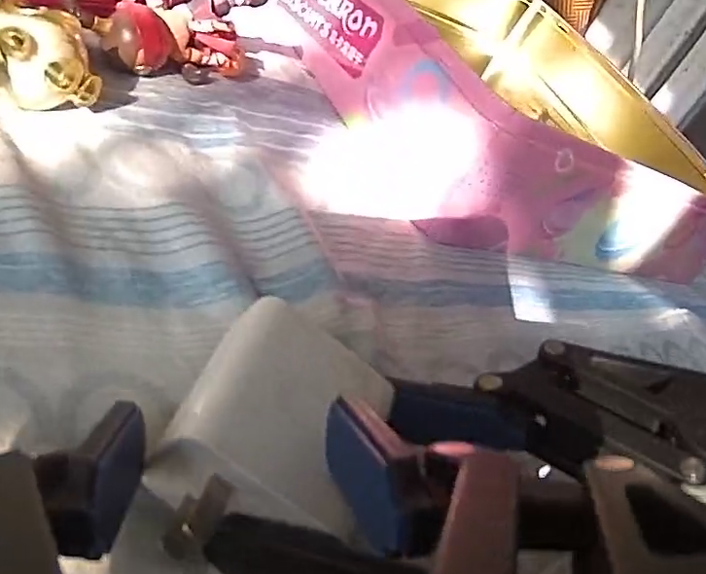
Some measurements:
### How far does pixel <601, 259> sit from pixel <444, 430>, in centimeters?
24.5

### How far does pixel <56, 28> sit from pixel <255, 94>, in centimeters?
12.2

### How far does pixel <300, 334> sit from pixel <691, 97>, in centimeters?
67.4

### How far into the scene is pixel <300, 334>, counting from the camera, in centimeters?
17.7

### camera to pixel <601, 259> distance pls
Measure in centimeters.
40.5

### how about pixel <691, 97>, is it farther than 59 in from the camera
nope

